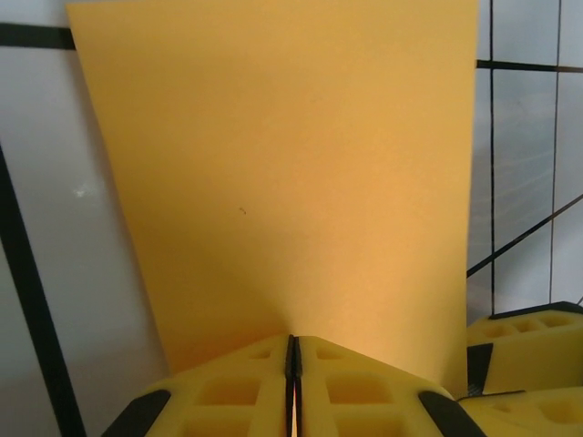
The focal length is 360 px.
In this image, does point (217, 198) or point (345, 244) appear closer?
point (217, 198)

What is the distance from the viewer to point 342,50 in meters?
0.10

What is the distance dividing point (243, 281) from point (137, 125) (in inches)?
1.70

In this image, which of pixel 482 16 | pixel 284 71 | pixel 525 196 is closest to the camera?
pixel 284 71

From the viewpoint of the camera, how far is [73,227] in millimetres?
71

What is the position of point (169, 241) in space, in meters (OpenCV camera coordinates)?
(-0.027, 0.005, 0.080)

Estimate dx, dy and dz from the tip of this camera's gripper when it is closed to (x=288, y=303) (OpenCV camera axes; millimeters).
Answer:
(-2, -12, 4)

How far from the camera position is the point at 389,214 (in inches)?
4.53

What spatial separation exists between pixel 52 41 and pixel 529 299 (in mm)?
285

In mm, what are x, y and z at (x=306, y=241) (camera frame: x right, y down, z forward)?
(5, 6, 99)

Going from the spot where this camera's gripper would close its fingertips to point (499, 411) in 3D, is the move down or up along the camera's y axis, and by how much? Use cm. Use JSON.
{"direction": "down", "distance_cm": 2.4}

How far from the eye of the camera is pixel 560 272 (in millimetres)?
283

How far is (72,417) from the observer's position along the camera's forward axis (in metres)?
0.07

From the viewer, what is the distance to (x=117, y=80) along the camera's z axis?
0.229 feet

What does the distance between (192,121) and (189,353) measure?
2.11 inches

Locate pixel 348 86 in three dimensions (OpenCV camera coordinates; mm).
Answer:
(16, -37, 99)

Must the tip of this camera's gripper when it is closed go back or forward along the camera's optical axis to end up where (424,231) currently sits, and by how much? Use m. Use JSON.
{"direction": "forward", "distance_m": 0.031}

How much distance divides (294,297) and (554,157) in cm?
24.4

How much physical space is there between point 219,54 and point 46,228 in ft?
0.16

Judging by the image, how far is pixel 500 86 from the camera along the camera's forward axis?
184 millimetres

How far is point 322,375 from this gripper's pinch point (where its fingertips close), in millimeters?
25

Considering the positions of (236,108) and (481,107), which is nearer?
(236,108)

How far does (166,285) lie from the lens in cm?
8.1

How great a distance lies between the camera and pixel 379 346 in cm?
11.8

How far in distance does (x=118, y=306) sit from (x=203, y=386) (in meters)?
0.03

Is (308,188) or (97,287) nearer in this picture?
(97,287)

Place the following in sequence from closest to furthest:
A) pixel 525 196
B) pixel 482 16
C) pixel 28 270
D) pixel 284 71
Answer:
pixel 28 270 → pixel 284 71 → pixel 482 16 → pixel 525 196
